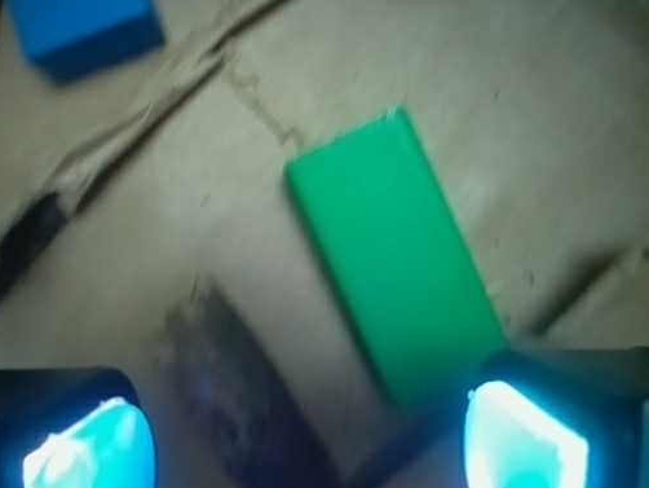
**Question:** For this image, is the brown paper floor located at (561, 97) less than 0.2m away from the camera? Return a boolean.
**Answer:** true

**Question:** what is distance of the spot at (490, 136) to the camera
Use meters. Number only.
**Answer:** 0.108

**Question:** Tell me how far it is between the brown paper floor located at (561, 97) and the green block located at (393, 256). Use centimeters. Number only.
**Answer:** 6.1

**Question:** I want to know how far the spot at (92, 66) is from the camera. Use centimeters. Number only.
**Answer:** 9.3

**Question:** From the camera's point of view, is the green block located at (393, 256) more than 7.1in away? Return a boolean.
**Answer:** false

